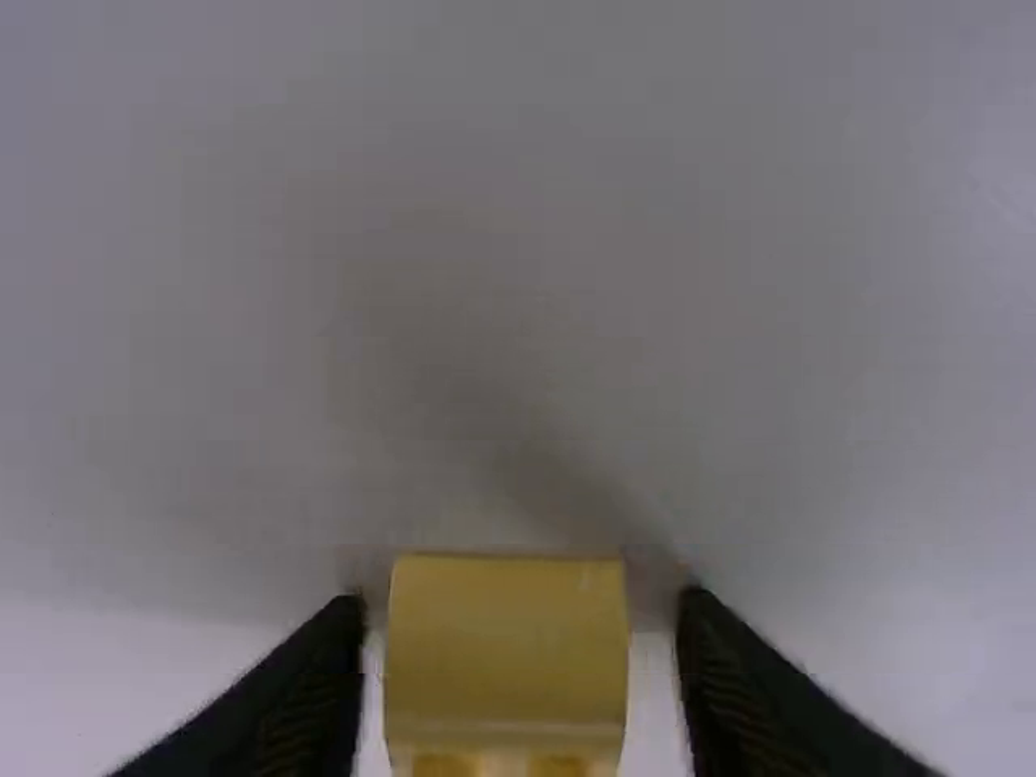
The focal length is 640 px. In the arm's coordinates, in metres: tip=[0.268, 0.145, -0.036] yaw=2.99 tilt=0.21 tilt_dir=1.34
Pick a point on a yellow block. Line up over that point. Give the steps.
Yellow block: pixel (505, 656)
Spot straight below the gripper: (524, 628)
Offset right in the picture ≈ -0.002 m
Offset up in the picture ≈ 0.013 m (as if seen from straight overhead; perspective puts the point's pixel below the landing spot)
Picture right, in the arm's axes = (cos(yaw), sin(yaw)) = (cos(2.99), sin(2.99)) = (-0.989, 0.151)
Picture up, in the arm's axes = (-sin(yaw), cos(yaw)) = (-0.151, -0.989)
Move = offset right × picture right + offset up × picture up = -0.002 × (-0.989, 0.151) + 0.013 × (-0.151, -0.989) = (0.000, -0.013) m
Target = tip + move = (0.268, 0.145) + (0.000, -0.013) = (0.268, 0.132) m
Length of the move = √(0.000² + (-0.013)²) = 0.013 m
Lined up before moving (within 0.02 m)? 0.013 < 0.02, so yes
